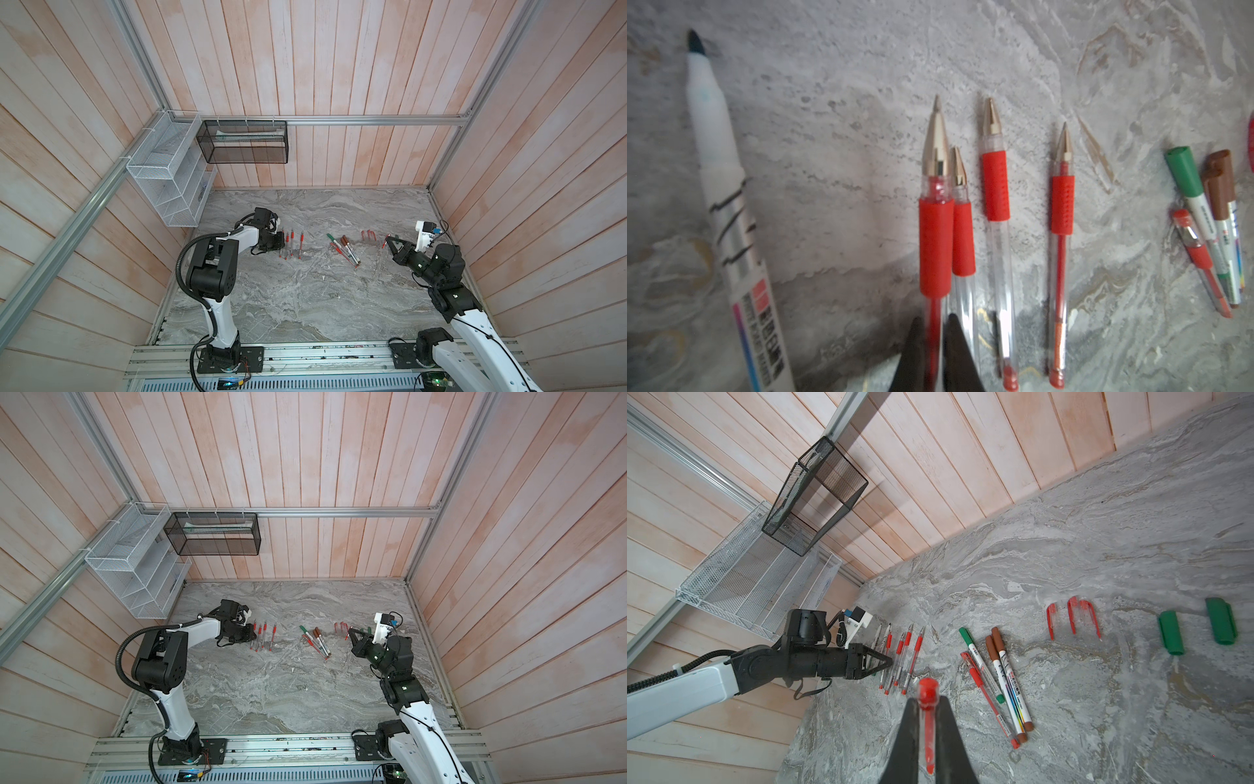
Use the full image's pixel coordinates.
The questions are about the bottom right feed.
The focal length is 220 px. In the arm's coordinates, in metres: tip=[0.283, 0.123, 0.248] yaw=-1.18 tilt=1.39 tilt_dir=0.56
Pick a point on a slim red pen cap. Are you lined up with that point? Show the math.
Slim red pen cap: at (928, 690)
Spot straight below the gripper: (923, 708)
Offset right in the image ≈ 0.010 m
Offset up in the image ≈ 0.003 m
Image right, in the arm's axes = (cos(yaw), sin(yaw)) = (cos(-1.18), sin(-1.18)) = (0.381, -0.925)
Image up, in the arm's axes = (-sin(yaw), cos(yaw)) = (0.925, 0.381)
Move = offset right × image right + offset up × image up = 0.010 × (0.381, -0.925) + 0.003 × (0.925, 0.381) = (0.007, -0.008) m
Goal = tip + move = (0.283, 0.123) + (0.007, -0.008) = (0.290, 0.115) m
Length of the move = √(0.007² + (-0.008)²) = 0.011 m
Lined up (within 0.02 m)? 0.011 < 0.02, so yes
